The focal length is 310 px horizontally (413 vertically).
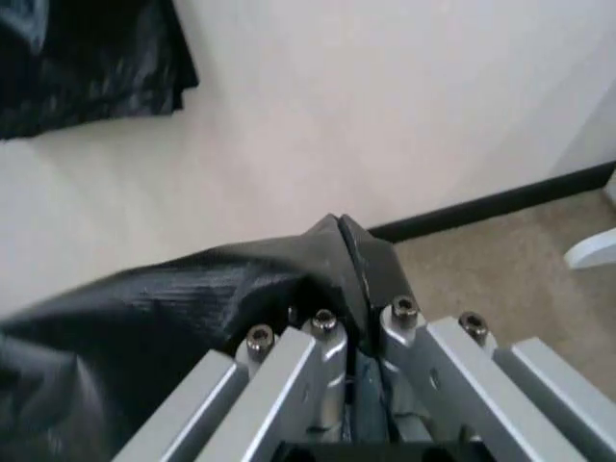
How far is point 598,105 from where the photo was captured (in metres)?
0.568

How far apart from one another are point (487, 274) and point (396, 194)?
0.752 ft

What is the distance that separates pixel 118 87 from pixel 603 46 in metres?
0.729

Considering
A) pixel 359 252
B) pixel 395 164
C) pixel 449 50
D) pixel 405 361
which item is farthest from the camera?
pixel 395 164

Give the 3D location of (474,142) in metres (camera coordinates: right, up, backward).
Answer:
(0.325, 0.129, -0.590)

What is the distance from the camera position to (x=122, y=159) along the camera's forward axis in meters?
0.531

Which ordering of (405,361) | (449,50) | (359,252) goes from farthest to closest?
(449,50), (359,252), (405,361)

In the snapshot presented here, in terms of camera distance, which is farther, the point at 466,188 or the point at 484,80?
the point at 466,188

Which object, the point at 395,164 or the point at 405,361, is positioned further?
the point at 395,164

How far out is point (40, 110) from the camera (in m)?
0.406

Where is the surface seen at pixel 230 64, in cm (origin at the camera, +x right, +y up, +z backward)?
(-10.6, 18.6, -45.6)

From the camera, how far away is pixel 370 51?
0.465m

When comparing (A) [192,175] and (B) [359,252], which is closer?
(B) [359,252]

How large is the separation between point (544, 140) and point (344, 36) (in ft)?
1.474

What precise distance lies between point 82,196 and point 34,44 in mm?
261

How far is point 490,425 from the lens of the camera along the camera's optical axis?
60 millimetres

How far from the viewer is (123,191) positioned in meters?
0.570

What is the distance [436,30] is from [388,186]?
0.236 meters

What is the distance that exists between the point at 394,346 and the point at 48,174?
64.6cm

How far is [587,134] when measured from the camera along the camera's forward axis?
0.607 m

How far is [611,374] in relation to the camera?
0.519m

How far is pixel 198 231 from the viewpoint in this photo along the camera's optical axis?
2.136ft

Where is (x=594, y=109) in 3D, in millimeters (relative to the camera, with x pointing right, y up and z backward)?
(540, 173, -572)
